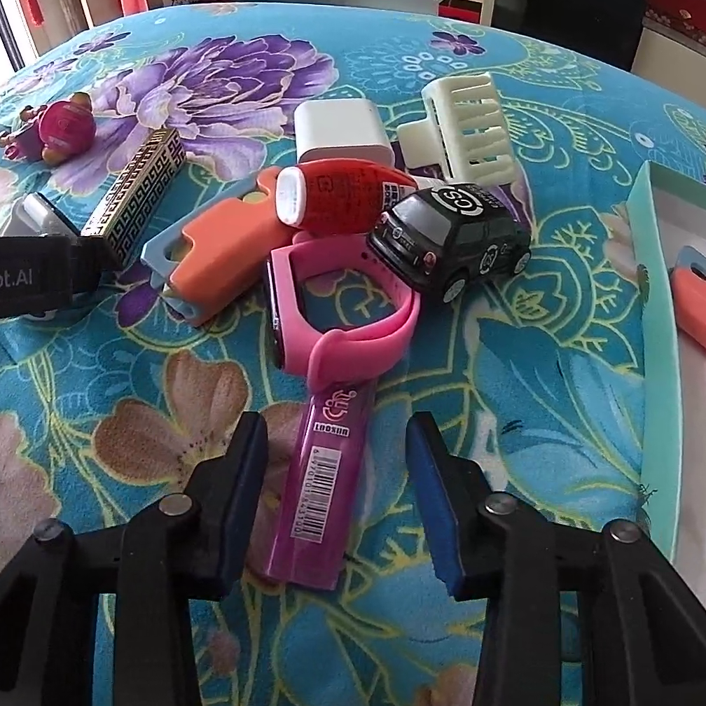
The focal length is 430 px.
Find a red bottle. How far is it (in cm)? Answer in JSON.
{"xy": [342, 197], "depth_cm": 14.5}
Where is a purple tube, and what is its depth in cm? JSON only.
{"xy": [328, 478], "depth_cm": 10.9}
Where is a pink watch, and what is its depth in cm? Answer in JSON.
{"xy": [342, 316], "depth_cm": 15.1}
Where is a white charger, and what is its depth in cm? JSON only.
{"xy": [342, 131], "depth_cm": 17.8}
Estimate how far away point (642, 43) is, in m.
0.773
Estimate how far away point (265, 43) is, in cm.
29.6
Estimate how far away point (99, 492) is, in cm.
11.3
